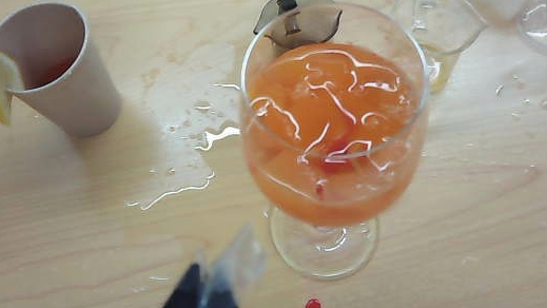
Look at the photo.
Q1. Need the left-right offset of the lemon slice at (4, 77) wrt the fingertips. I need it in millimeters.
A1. left 150

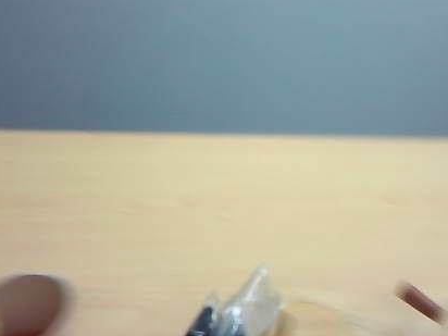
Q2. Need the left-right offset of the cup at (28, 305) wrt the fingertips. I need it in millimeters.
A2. left 186

